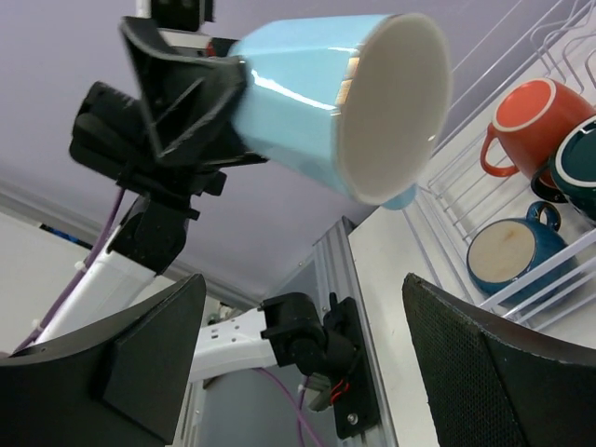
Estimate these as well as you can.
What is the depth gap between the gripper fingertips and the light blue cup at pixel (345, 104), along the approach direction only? 4.4 cm.
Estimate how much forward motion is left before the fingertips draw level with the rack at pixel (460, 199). 27.8 cm.
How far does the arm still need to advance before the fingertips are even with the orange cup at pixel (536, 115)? 19.2 cm.
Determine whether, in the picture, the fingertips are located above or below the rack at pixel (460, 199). Below.
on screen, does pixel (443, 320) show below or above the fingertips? Below.
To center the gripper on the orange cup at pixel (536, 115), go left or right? Right.
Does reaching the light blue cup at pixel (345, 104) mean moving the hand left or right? Right.
